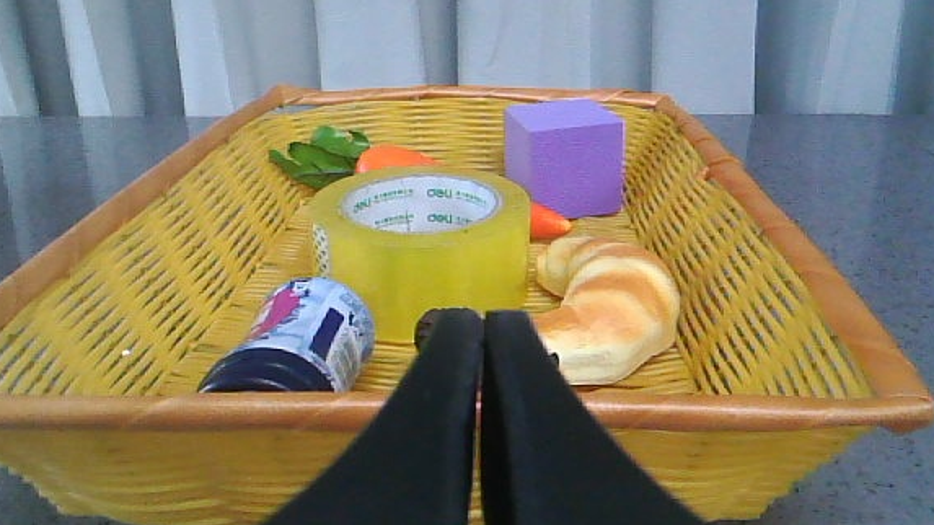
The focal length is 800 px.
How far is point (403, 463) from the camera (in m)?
0.074
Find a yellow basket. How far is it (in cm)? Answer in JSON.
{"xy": [88, 348], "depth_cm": 28.8}
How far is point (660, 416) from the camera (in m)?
0.200
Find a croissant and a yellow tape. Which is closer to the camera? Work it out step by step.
Croissant: pixel (613, 322), depth: about 31.7 cm
Yellow tape: pixel (418, 240), depth: about 35.4 cm
Depths: 31.7 < 35.4
Closer: croissant
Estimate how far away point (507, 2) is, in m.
0.718
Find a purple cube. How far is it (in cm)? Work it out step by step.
Pixel: (563, 144)
Endpoints: (506, 158), (623, 158)
Apparent size = 623 - 506 = 117 px
Real size: about 7.3 cm
Depth = focal length * real size / apparent size = 800 * 7.3 / 117 = 49.9 cm
